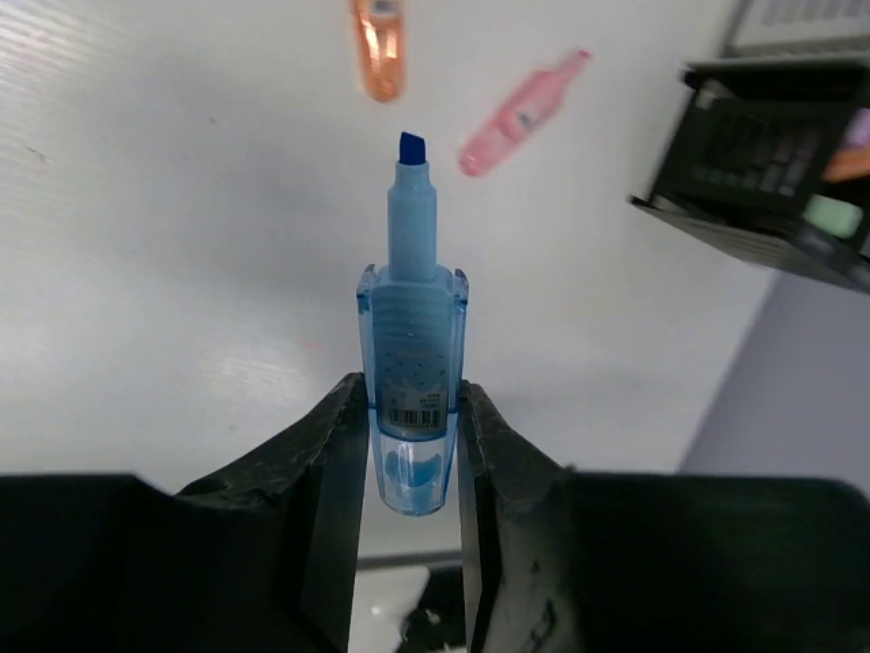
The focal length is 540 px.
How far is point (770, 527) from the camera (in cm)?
3.2
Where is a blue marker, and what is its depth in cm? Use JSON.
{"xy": [412, 302], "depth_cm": 12.0}
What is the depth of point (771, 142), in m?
0.361
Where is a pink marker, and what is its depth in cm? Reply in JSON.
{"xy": [538, 98], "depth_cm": 34.1}
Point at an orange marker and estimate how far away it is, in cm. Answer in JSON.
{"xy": [378, 19], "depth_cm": 27.5}
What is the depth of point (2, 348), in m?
0.255
